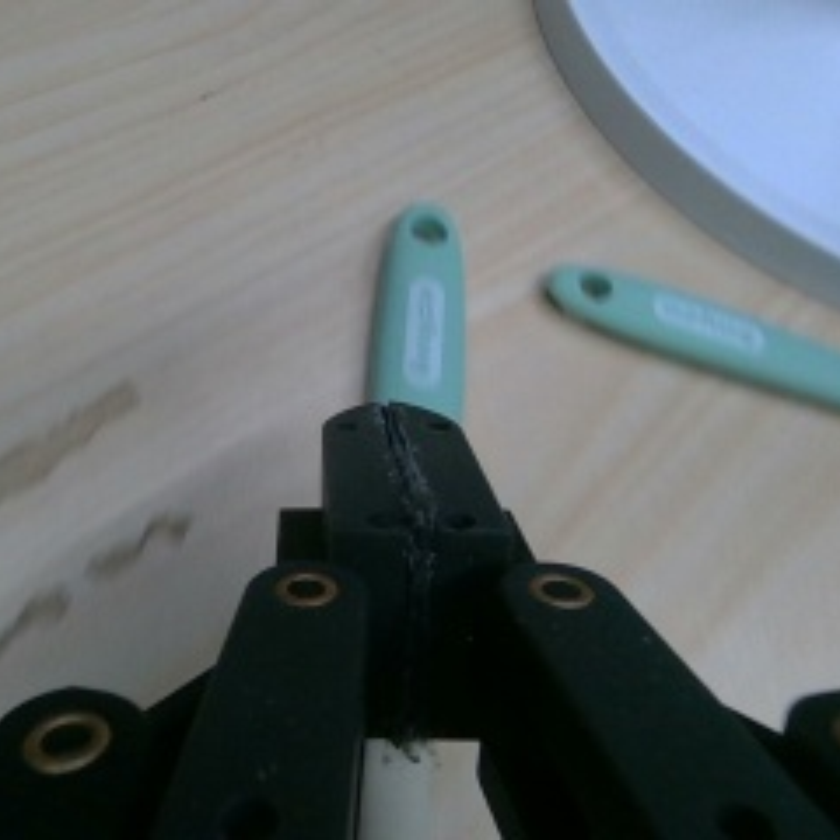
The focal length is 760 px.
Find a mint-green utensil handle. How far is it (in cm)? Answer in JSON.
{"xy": [666, 320], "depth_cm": 15.7}
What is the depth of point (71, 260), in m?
0.152
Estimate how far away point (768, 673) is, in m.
0.136
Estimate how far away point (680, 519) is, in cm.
14.6
